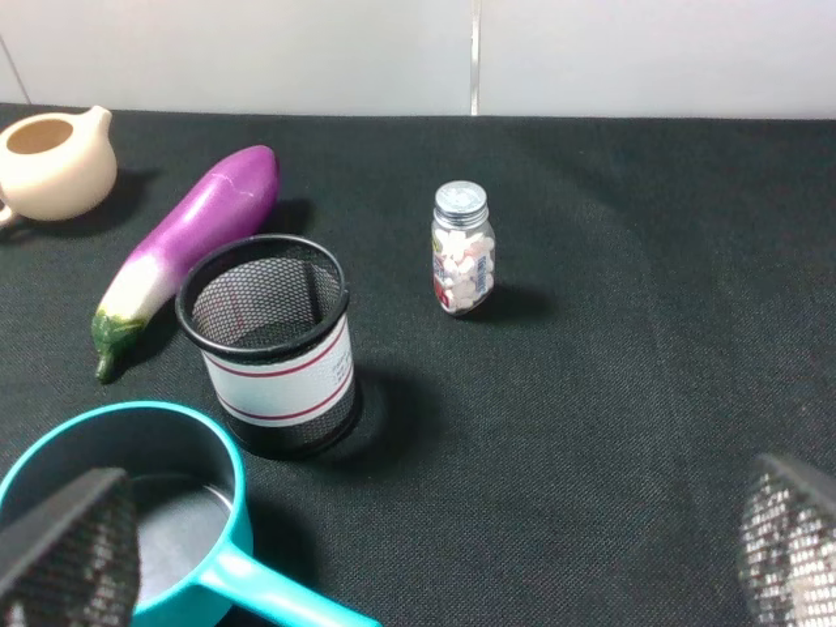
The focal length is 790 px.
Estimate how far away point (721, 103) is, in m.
0.655
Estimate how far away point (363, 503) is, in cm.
39.9
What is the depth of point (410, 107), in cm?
66.9
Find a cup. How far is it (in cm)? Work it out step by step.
Pixel: (263, 306)
Opposite edges: (235, 242), (330, 443)
Size in pixels = √((330 − 235)² + (443 − 242)²) = 222 px
Actual size ≈ 11.5 cm
Depth = focal length × actual size / size in pixels = 790 × 11.5 / 222 = 40.9 cm
